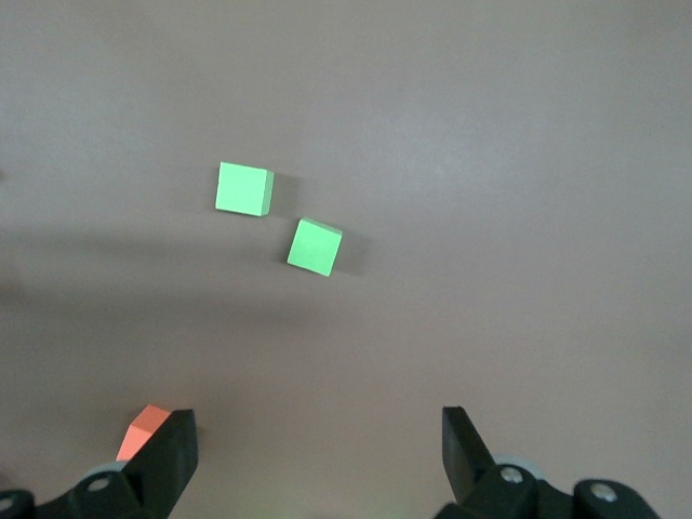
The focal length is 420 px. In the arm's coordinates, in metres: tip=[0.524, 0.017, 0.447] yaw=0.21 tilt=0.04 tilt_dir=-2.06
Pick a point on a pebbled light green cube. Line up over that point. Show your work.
Pebbled light green cube: pixel (245, 186)
Where the gripper would land: (347, 255)
Offset right in the image ≈ -0.129 m
Offset up in the image ≈ 0.099 m
Image right, in the arm's axes = (cos(yaw), sin(yaw)) = (cos(0.21), sin(0.21)) = (0.978, 0.208)
Image up, in the arm's axes = (-sin(yaw), cos(yaw)) = (-0.208, 0.978)
Move = offset right × image right + offset up × image up = -0.129 × (0.978, 0.208) + 0.099 × (-0.208, 0.978) = (-0.147, 0.070) m
New position = tip + move = (0.524, 0.017) + (-0.147, 0.070) = (0.377, 0.087) m
Distance to move = √((-0.147)² + 0.070²) = 0.163 m
Lined up before the move (within 0.02 m)? 0.163 ≥ 0.02, so no
